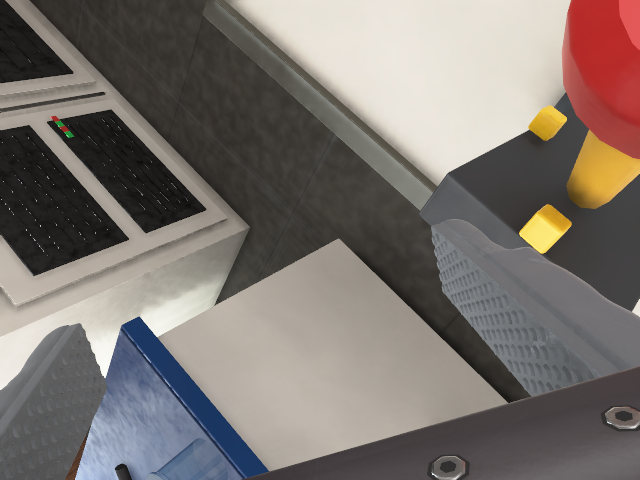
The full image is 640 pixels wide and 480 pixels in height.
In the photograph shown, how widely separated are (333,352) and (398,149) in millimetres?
871

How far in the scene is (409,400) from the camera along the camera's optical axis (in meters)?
1.43

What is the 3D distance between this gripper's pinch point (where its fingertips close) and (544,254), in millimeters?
184

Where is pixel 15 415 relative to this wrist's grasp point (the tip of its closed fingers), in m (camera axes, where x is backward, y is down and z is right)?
(0.053, 0.018, -0.051)

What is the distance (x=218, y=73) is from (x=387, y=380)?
111.6 centimetres

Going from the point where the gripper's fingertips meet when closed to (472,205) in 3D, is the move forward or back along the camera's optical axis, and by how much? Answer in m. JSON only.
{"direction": "forward", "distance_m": 0.140}

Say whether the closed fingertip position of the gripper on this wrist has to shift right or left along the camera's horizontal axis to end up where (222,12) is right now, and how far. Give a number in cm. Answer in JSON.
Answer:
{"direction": "left", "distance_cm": 10.4}

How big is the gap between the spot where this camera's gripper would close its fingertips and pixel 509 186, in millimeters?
212

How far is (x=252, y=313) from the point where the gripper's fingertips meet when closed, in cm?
125.0

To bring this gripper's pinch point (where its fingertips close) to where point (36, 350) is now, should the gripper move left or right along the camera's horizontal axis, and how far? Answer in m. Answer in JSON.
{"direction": "left", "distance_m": 0.063}

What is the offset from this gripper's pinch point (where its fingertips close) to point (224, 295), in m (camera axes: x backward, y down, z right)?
(-2.099, 0.196, -0.356)

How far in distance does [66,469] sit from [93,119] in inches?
83.48

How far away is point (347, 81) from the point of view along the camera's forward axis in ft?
2.17

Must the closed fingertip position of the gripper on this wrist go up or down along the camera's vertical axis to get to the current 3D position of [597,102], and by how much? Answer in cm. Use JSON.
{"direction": "up", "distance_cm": 4.9}

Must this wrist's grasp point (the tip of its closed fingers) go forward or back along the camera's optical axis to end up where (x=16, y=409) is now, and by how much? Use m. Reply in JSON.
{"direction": "back", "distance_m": 0.051}

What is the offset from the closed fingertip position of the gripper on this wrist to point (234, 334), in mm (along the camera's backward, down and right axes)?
(-1168, 197, -181)

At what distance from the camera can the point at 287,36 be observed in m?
0.69

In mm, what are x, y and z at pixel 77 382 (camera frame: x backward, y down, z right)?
(-163, 40, -68)

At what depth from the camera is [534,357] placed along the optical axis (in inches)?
4.64

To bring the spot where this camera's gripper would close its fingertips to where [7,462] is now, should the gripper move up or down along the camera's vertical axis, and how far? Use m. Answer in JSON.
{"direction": "down", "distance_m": 0.025}
